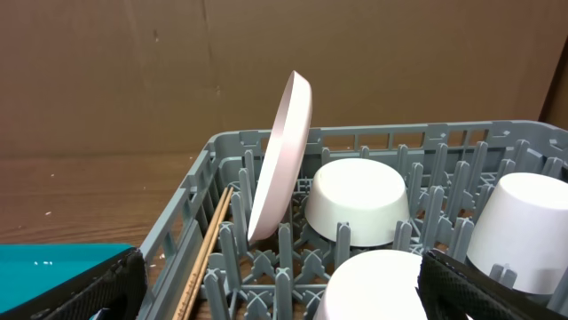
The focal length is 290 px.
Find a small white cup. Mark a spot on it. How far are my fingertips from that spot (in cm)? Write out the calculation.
Where the fingertips would meet: at (280, 264), depth ~ 9.5 cm
Small white cup: at (358, 195), depth ~ 28.7 cm
Ahead = object depth - fingertip depth = 28.7 - 9.5 = 19.2 cm
Right of the fingertips ~ 7.7 cm
Down from the fingertips ~ 0.1 cm
Straight-line distance = sqrt(ahead**2 + right**2 + down**2) = sqrt(19.2**2 + 7.7**2 + 0.1**2) = 20.7 cm
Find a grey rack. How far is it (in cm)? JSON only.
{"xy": [525, 141], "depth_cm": 41.9}
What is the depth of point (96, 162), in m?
0.622
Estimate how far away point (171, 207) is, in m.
0.273
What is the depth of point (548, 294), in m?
0.236
